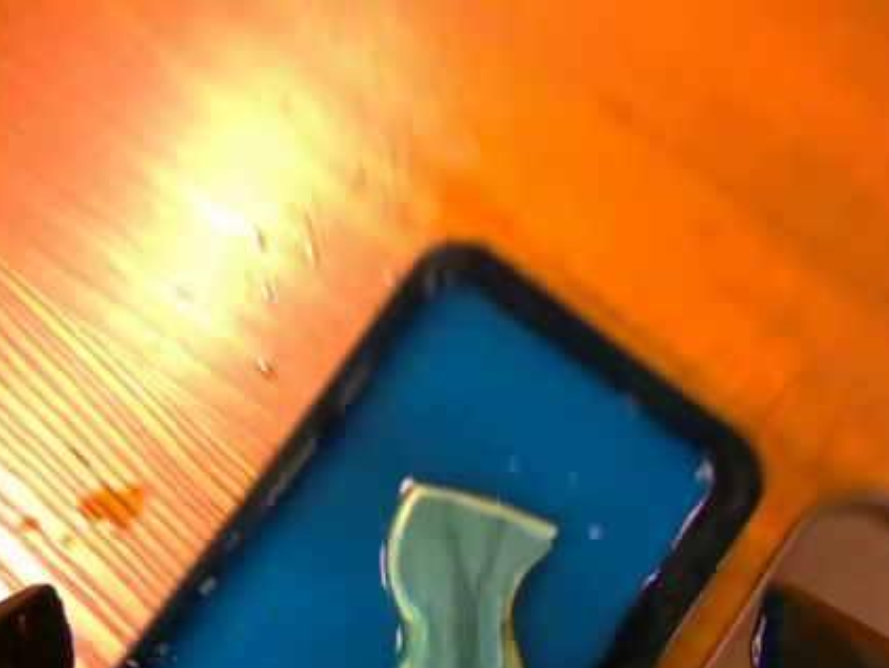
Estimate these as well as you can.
fingertips → the green sponge at [456, 612]: 211 millimetres.
